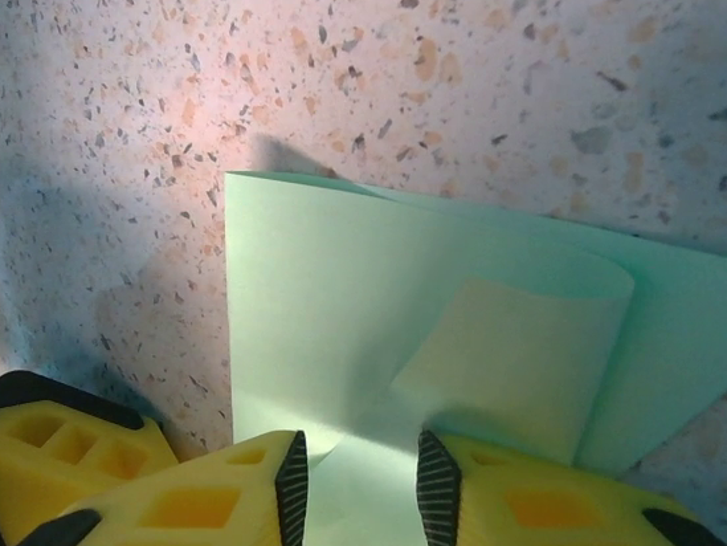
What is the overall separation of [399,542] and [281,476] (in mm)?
41

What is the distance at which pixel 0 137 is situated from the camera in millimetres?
153

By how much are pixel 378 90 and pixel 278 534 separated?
66 mm

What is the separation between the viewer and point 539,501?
0.233 ft

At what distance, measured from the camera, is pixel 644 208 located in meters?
0.064

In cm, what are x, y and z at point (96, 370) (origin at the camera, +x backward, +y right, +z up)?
(-15.6, -8.1, -3.0)

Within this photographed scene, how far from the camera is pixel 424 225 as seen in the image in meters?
0.081

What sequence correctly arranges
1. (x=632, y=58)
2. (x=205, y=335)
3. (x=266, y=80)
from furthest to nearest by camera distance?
(x=205, y=335), (x=266, y=80), (x=632, y=58)

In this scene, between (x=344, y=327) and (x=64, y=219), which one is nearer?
(x=344, y=327)

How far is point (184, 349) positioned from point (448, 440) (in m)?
0.072

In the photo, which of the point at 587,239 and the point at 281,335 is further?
the point at 281,335

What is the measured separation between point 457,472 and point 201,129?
80mm

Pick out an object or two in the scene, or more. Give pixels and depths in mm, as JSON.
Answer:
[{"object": "sheet", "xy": [333, 298], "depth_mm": 94}]

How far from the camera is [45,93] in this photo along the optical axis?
13.3 cm

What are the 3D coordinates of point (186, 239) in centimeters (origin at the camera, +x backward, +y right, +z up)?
(-11.6, -4.0, 0.8)

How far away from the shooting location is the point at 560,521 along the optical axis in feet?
0.226

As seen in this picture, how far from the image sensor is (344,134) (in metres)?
0.086

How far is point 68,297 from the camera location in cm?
15.5
